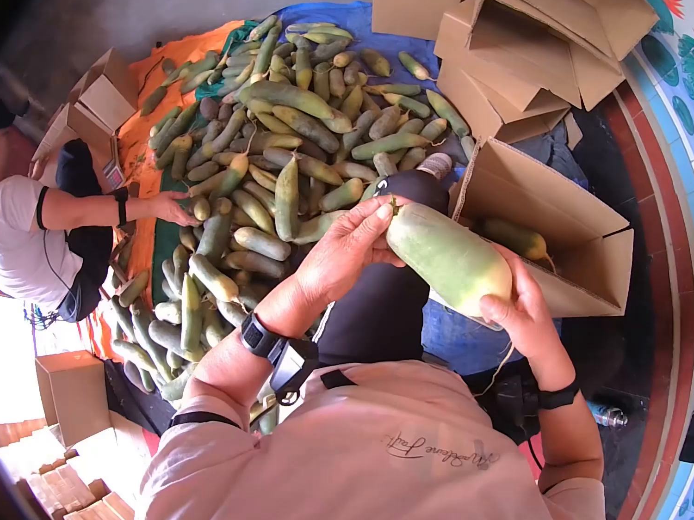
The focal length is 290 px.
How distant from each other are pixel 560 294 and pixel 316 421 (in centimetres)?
37.8

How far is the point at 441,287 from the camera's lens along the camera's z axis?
259 mm

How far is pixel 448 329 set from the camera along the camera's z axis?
0.753 m

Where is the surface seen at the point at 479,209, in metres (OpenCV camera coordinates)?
(0.321, -0.125, 0.636)

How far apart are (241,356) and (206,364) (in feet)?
0.180

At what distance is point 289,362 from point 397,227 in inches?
6.69

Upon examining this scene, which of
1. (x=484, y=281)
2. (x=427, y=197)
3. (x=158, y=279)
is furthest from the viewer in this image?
(x=158, y=279)

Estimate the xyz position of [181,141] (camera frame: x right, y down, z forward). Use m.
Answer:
(-0.624, -0.425, 0.853)

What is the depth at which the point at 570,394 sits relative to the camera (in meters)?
0.213

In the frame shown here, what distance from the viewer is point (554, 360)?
0.220 m

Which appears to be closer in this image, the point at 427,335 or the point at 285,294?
the point at 285,294

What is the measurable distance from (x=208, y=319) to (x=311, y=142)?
568mm

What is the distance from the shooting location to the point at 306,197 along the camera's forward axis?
775 mm

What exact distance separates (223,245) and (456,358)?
2.383 ft

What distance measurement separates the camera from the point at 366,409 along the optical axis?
0.835ft

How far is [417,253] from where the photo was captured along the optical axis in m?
0.257

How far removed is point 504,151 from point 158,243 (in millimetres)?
1077

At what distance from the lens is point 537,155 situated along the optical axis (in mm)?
849

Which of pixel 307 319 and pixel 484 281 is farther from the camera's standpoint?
pixel 307 319

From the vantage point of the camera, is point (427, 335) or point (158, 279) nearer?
point (427, 335)

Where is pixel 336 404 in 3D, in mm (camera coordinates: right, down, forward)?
(-14, 140, 251)

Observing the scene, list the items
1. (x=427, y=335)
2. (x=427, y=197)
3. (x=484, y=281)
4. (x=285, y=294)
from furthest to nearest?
(x=427, y=335)
(x=427, y=197)
(x=285, y=294)
(x=484, y=281)

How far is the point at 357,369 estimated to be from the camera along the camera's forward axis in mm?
386
